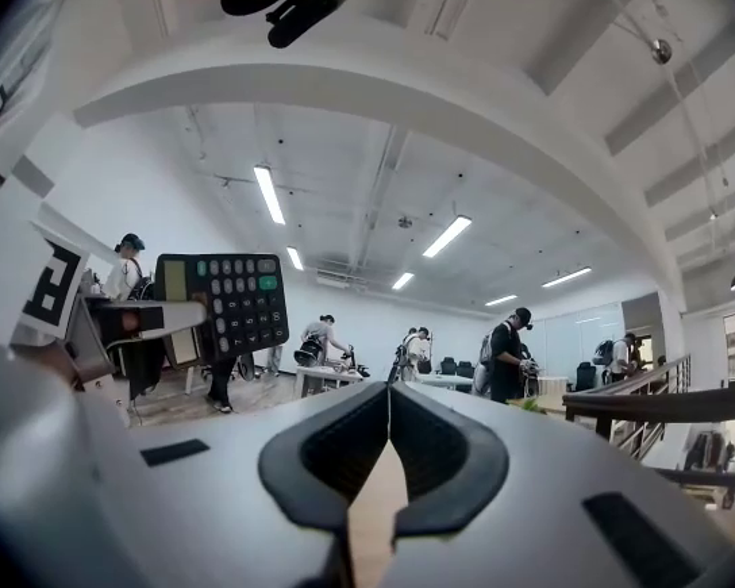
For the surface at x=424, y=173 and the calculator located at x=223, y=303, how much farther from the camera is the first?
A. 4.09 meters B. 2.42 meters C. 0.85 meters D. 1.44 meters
B.
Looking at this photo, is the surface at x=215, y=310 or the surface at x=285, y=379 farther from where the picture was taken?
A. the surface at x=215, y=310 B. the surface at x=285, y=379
B.
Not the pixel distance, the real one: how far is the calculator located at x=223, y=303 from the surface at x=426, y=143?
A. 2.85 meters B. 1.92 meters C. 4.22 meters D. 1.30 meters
A.
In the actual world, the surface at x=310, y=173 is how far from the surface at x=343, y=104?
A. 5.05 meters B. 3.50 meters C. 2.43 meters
C.
